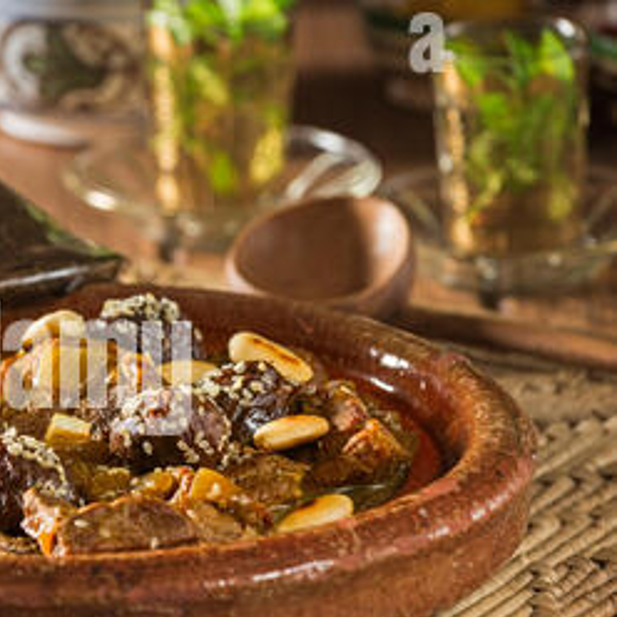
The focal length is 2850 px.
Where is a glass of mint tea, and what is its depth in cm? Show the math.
Pixel: (513, 135)
Edges: (506, 257), (521, 18)
Size in the image = √((521 - 506)² + (257 - 18)²) = 239 px
Physical size ≈ 9.5 cm
Distance from the camera = focal length × physical size / size in the image = 2850 × 9.5 / 239 = 113.3 cm
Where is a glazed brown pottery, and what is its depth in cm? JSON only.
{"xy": [58, 593], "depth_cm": 75.2}
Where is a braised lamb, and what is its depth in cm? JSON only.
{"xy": [83, 444], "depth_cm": 85.4}
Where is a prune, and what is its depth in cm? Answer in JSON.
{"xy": [8, 478], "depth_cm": 80.8}
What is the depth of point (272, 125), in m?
1.23
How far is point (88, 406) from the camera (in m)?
0.87
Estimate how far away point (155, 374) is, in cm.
87.5
